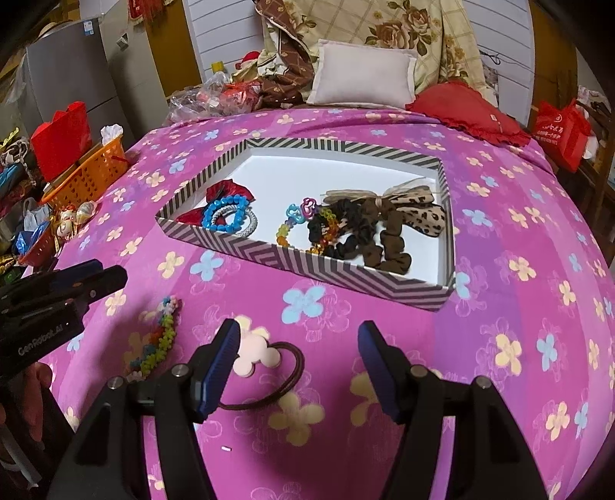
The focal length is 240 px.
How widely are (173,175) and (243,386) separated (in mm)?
429

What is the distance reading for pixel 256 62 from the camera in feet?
2.462

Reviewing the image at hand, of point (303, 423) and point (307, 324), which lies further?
point (307, 324)

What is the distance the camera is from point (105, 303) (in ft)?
0.732

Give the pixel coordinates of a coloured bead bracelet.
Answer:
(295, 220)

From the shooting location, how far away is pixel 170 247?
0.267m

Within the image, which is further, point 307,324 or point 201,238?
point 201,238

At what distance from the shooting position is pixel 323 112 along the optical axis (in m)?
0.522

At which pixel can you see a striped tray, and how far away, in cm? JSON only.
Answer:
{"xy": [308, 265], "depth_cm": 19.1}

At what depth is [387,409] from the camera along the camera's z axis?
68mm

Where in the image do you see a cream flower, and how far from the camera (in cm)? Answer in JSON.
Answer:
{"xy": [258, 352], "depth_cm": 16.5}

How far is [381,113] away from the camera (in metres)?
0.442

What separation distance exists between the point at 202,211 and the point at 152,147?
583mm

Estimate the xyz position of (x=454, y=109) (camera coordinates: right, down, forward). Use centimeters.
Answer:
(44.9, -43.7, 44.7)

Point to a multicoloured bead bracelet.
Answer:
(158, 346)

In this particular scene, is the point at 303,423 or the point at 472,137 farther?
the point at 472,137

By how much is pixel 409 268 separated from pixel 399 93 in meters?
0.789

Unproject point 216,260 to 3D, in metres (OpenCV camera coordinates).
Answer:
(-0.086, -0.003, 0.242)

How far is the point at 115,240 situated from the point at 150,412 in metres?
0.362

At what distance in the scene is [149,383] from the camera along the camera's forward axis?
6.8 centimetres

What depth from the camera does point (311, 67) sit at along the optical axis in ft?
2.384

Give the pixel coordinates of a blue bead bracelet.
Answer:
(227, 214)
